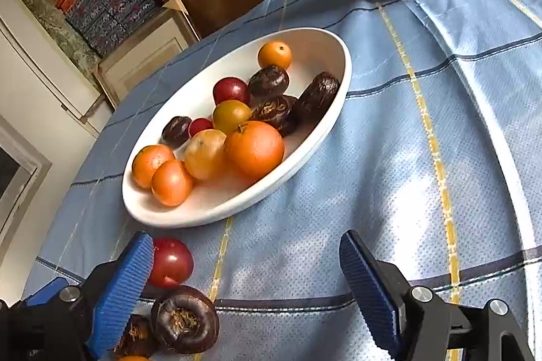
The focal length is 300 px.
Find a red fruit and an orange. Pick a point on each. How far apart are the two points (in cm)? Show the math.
Red fruit: at (228, 86), depth ≈ 28.5 cm
Orange: at (148, 160), depth ≈ 27.3 cm
Offset across the image ≈ 10.5 cm
Depth offset = 28.5 - 27.3 = 1.2 cm
Straight-line distance = sqrt(offset across the image^2 + depth offset^2) = sqrt(10.5^2 + 1.2^2) = 10.6 cm
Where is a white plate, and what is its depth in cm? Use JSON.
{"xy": [318, 50], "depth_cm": 27.3}
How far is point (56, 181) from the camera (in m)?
1.195
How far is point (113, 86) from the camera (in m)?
1.418
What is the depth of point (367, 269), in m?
0.086
